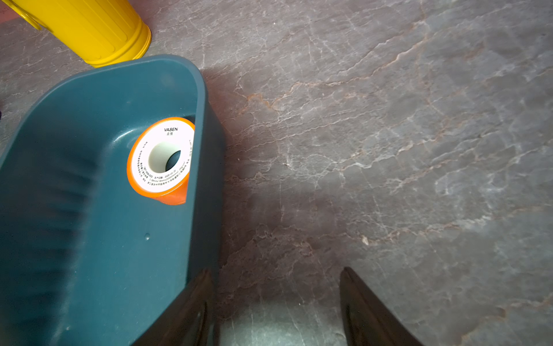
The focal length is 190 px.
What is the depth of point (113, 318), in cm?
15.3
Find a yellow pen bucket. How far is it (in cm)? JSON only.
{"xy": [100, 28], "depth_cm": 22.0}
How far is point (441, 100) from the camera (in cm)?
16.5
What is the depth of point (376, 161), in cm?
15.9
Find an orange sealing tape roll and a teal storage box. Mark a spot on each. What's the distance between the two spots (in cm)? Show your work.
Orange sealing tape roll: pixel (158, 179), depth ≈ 15.8 cm
Teal storage box: pixel (102, 253), depth ≈ 17.3 cm
Difference in the image plane ≈ 8.5 cm
Depth difference = 17.3 - 15.8 = 1.5 cm
Distance = √(difference in the image plane² + depth difference²) = √(8.5² + 1.5²) = 8.6 cm
